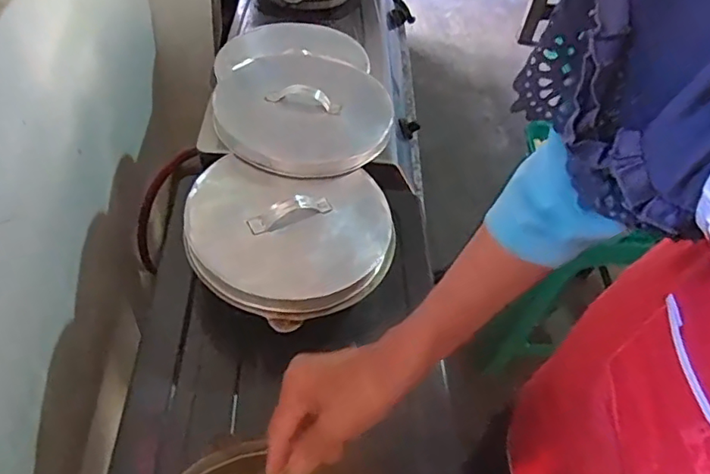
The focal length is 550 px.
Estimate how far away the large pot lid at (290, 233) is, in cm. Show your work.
Endpoints: (183, 241), (395, 241)
Physical size: about 26.7 cm
Size in the image = 395 - 183 = 212 px
Depth = focal length * physical size / size in the image = 550 * 26.7 / 212 = 69.3 cm
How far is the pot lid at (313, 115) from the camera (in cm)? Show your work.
Endpoints: (212, 115), (393, 115)
Physical size: about 26.8 cm
Size in the image = 393 - 212 = 181 px
Depth = focal length * physical size / size in the image = 550 * 26.8 / 181 = 81.4 cm
